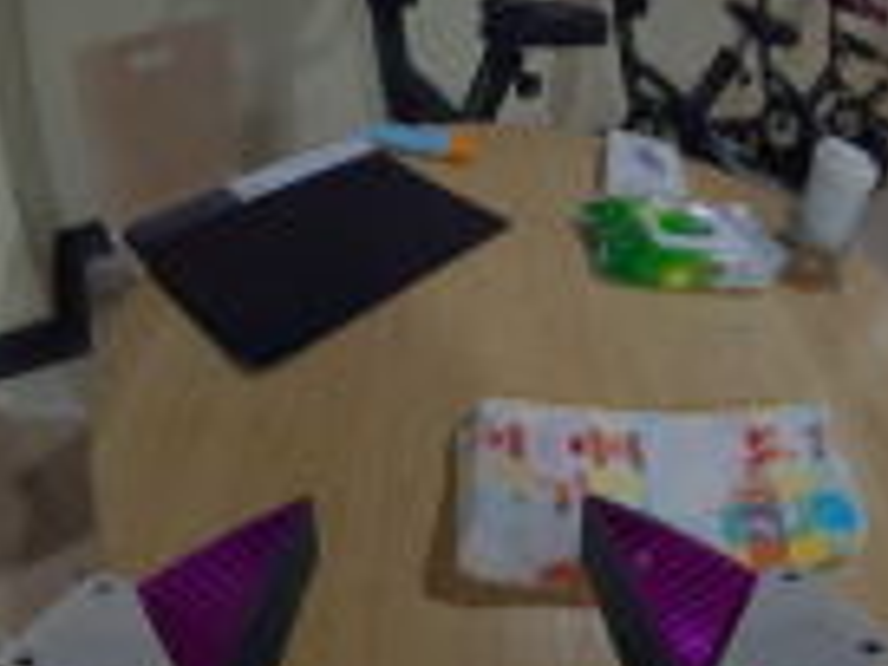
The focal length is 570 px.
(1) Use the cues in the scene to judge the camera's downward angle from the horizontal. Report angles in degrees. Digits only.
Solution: 41
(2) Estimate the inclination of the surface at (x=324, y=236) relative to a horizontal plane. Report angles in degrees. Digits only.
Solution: 4
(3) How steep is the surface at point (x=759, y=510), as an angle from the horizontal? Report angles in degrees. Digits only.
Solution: 3
